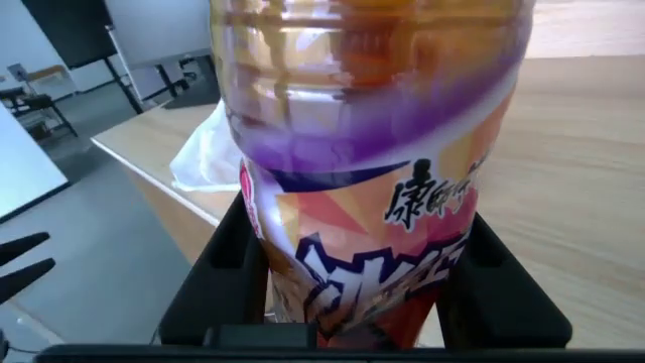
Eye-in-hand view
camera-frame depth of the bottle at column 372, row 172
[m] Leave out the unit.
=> 0.061
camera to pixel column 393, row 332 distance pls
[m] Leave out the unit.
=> 0.085
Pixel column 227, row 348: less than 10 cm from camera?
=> yep
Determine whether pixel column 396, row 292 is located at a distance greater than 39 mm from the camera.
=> yep
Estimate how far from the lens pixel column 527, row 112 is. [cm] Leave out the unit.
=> 39.3
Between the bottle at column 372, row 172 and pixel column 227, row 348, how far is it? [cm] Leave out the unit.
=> 4.0
